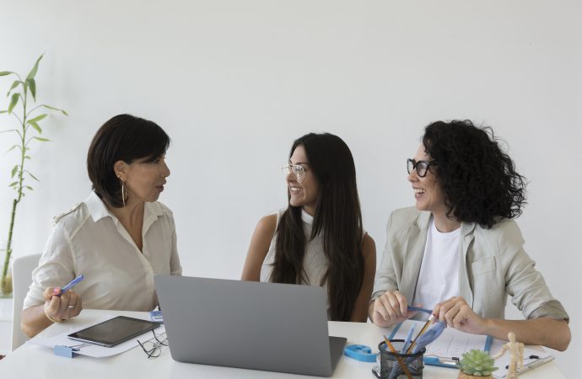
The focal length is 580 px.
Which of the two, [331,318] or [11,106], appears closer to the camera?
[331,318]

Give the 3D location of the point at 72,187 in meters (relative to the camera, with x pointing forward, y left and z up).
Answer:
(3.57, 1.36, 0.01)

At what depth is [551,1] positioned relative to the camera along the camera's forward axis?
2881mm

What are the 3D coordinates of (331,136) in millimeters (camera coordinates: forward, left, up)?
(2326, -162, 213)

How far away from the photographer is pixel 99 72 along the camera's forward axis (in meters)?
3.46

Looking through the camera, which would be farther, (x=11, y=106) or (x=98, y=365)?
(x=11, y=106)

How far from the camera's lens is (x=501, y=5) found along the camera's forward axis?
9.62 ft

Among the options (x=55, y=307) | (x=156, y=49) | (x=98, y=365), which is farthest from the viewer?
(x=156, y=49)

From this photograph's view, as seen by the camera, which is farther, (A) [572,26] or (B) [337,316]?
(A) [572,26]

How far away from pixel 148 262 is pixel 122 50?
5.74ft

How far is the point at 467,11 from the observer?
117 inches

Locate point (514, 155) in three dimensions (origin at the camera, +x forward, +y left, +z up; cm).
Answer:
(296, -115, 18)

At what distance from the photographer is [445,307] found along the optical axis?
155 centimetres

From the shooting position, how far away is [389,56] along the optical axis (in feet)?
10.1

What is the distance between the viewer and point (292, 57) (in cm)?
320

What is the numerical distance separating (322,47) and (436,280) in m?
1.63

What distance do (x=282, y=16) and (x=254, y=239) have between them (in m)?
1.43

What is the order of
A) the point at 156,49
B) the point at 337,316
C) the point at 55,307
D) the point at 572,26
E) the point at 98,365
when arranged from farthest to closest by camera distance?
the point at 156,49 → the point at 572,26 → the point at 337,316 → the point at 55,307 → the point at 98,365

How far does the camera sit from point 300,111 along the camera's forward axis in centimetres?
320

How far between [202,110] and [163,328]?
6.01 ft

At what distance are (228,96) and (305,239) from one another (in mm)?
1277

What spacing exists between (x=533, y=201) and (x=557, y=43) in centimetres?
81

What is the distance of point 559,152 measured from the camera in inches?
115
